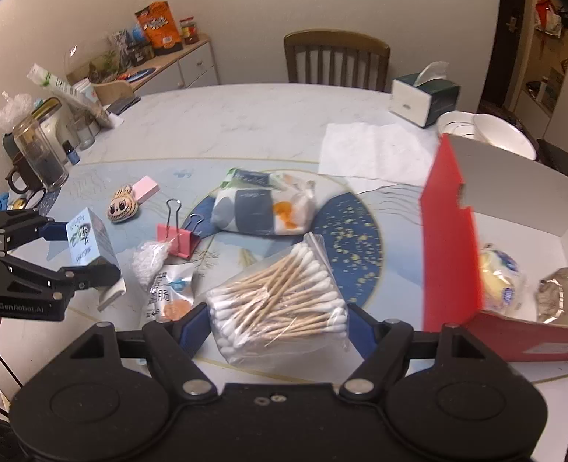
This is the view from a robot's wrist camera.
please estimate depth for the point at 200,255
Reply in plain English.
I'd say 304 millimetres.
For the point at 398,288 and the point at 114,360, which is farther from the camera? Reply in plain English.
The point at 398,288 is farther.
From the camera, how far is the point at 118,216? Reply in plain English.
337 millimetres from the camera.
whats closer to the camera the point at 424,59 or the point at 75,417
Reply in plain English.
Closer: the point at 75,417
So how far away from us is the point at 387,111 in this picture? Reply in plain English.
I'd say 484 millimetres.
